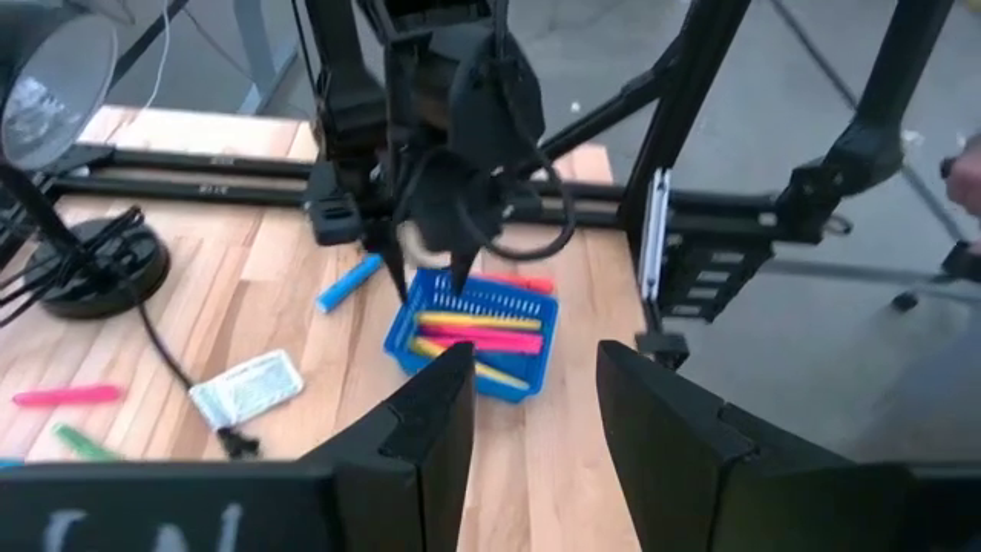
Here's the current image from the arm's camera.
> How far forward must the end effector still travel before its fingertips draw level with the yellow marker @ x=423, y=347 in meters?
0.357 metres.
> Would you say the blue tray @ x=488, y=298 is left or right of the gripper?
Left.
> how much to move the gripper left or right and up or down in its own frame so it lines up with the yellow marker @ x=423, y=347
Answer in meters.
0.084 metres left / 0.182 metres down.
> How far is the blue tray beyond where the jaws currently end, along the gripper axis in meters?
0.400 metres.
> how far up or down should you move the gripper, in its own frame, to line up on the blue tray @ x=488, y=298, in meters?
0.145 metres down.
